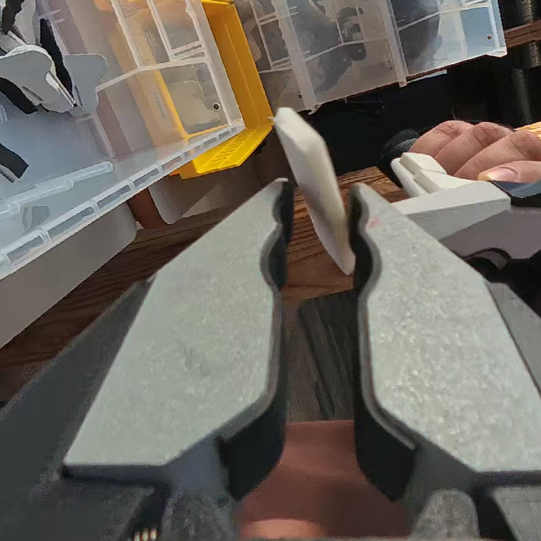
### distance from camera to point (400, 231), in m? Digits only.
0.106

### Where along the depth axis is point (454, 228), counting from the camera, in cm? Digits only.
16.6

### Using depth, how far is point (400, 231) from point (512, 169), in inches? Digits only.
4.9

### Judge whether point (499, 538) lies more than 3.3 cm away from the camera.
Yes.

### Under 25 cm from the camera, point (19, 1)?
No.

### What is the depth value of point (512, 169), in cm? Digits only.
20.0

